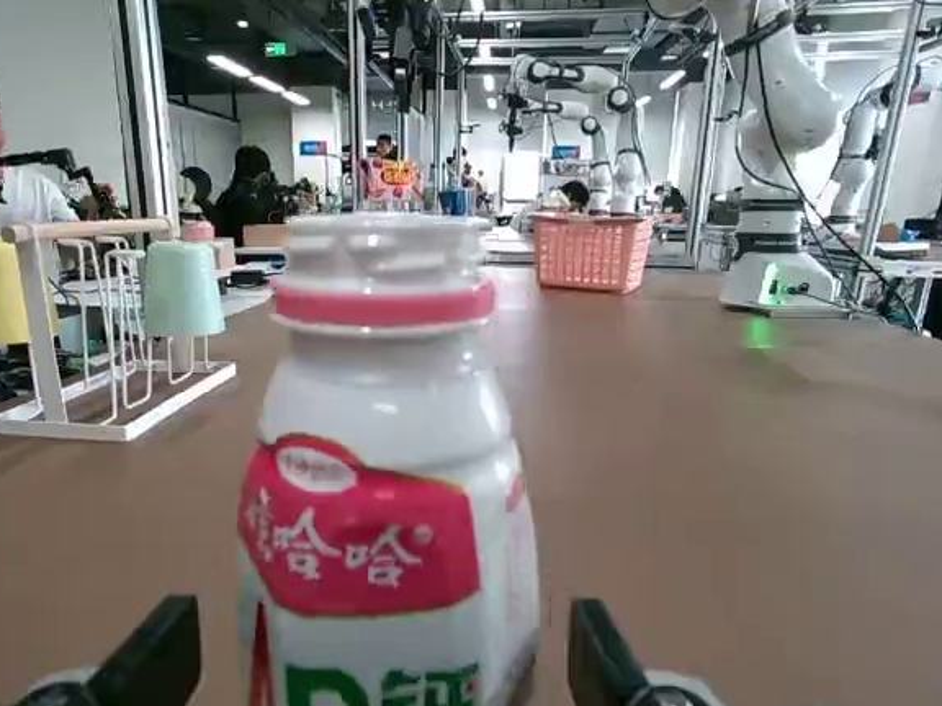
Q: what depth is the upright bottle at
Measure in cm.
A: 10.0 centimeters
